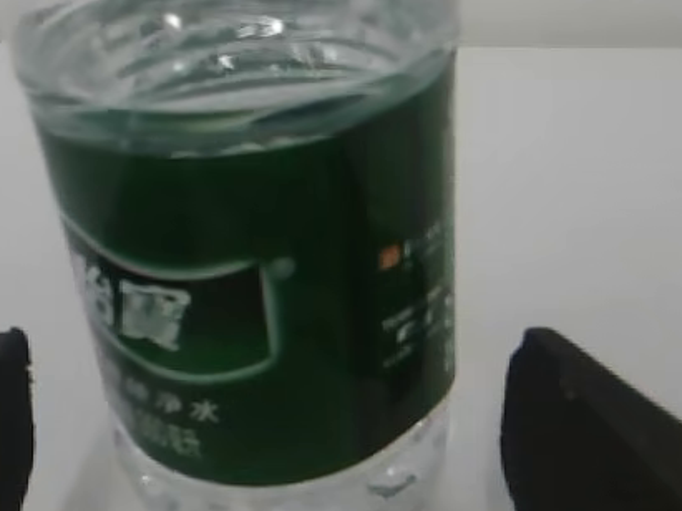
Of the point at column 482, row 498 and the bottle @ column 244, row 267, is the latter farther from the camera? no
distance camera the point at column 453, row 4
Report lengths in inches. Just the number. 12.9
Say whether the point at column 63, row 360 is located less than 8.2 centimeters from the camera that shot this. no
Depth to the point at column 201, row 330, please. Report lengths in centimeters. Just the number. 10.5
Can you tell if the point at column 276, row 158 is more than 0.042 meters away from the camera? yes
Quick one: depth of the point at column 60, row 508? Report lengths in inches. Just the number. 5.9
